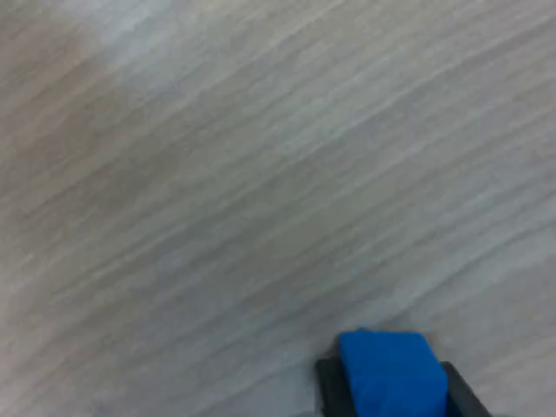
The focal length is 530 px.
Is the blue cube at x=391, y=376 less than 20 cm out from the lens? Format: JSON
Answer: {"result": true}
